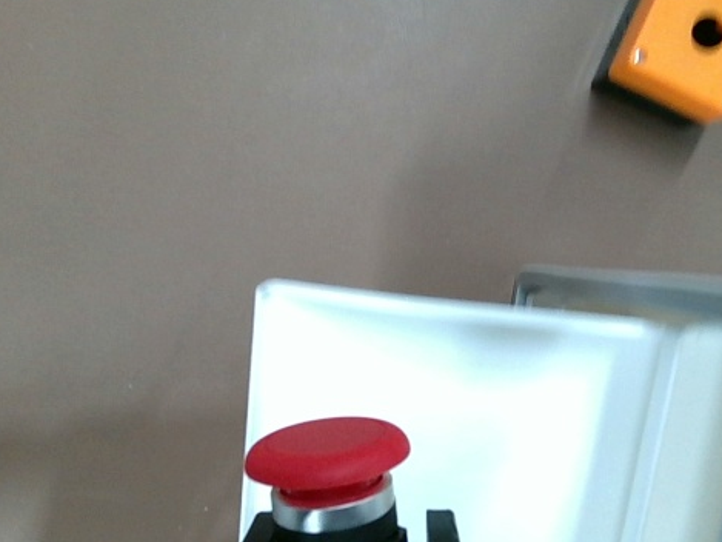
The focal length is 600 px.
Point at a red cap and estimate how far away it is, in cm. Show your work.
Position in the image: (333, 461)
Edges: (256, 480), (408, 441)
Span in the image = √((408 − 256)² + (480 − 441)²) = 157 px
True span ≈ 3.7 cm
Depth = focal length × true span / span in the image = 600 × 3.7 / 157 = 14.1 cm
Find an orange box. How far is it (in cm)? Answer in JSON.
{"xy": [705, 22], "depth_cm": 36.6}
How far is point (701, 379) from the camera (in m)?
0.226
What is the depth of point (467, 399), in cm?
26.6
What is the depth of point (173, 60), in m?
0.409
